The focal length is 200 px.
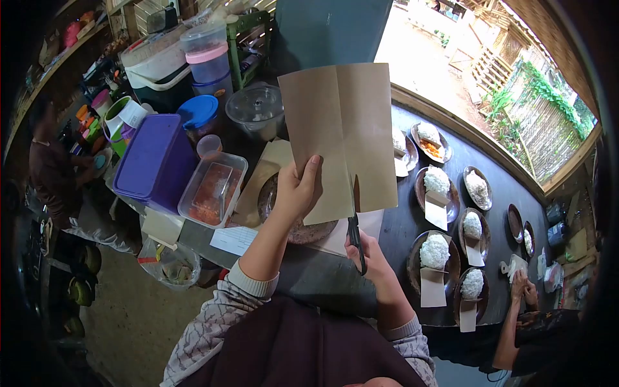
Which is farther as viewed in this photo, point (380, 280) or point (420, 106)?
point (420, 106)

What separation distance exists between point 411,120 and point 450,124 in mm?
217

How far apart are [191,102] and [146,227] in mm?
376

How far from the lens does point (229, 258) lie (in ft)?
1.295

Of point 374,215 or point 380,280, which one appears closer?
point 380,280

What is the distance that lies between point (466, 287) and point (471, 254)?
0.338 feet

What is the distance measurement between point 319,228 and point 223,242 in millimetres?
221

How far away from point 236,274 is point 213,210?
154 millimetres

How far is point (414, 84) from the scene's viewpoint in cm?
218.0

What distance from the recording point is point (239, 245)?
0.414 m

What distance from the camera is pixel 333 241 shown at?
43.7 cm

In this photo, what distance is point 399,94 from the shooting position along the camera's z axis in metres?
0.690

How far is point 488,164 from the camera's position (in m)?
0.624

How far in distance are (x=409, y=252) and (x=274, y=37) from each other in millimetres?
880

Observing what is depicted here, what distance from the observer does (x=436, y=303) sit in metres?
0.341

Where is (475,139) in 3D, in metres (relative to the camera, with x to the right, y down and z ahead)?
(0.786, -0.221, 0.657)

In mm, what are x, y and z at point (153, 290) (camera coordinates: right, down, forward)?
(-1037, 705, 888)

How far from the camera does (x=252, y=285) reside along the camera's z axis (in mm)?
311

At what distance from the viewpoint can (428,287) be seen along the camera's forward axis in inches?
14.57

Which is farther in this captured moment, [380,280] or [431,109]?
[431,109]

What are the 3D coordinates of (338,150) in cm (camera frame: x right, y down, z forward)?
(5.1, -5.7, 31.3)

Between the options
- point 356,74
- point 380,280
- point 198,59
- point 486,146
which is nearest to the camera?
point 356,74

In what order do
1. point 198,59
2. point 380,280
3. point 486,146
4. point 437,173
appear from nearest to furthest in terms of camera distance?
point 380,280
point 198,59
point 437,173
point 486,146
